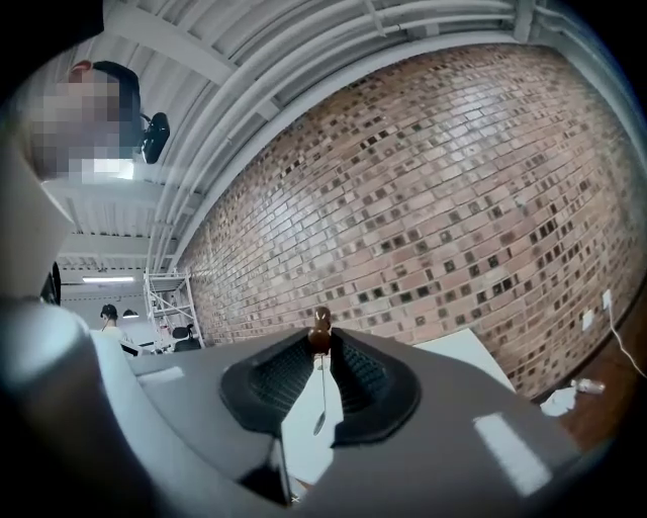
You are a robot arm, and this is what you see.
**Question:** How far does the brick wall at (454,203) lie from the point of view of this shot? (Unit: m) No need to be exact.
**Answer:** 0.52 m

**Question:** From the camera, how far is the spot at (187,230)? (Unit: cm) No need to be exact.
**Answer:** 190 cm

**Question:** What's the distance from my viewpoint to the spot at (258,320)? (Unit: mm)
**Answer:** 1049 mm

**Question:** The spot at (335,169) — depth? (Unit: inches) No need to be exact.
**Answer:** 31 in

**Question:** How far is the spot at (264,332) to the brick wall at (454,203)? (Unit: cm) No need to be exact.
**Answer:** 137 cm

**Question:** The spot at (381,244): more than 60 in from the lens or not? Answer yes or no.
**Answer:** no

